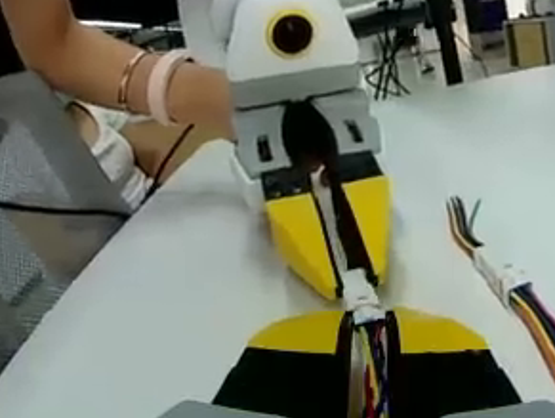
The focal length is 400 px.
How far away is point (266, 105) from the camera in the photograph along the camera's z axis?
0.233 m

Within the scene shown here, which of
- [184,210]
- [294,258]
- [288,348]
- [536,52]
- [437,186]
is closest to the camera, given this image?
[288,348]

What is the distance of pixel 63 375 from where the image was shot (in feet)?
0.514

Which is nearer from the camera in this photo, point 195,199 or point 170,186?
point 195,199

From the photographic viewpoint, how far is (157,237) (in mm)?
292

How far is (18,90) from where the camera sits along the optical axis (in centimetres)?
30.5

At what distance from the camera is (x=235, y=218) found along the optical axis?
0.288 m

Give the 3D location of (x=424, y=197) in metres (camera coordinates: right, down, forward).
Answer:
(0.089, -0.006, 0.234)

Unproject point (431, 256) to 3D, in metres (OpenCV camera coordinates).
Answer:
(0.070, 0.024, 0.175)

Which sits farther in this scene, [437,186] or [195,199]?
[195,199]

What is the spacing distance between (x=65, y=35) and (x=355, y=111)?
0.309 m

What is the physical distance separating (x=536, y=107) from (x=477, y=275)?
0.971 feet

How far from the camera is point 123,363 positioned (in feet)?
0.525

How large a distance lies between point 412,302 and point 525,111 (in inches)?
11.90

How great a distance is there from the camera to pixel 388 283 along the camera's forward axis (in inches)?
6.60

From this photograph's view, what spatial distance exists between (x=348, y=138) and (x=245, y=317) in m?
0.102

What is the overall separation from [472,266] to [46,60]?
1.304 ft

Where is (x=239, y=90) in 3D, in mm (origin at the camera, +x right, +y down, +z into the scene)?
(-23, -66, 222)

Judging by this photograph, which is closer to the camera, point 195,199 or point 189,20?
point 195,199

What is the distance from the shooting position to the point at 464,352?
83 mm

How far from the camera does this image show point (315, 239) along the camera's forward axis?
0.518 feet

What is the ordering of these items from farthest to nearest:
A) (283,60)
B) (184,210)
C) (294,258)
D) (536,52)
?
1. (536,52)
2. (184,210)
3. (283,60)
4. (294,258)

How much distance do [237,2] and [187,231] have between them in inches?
6.30
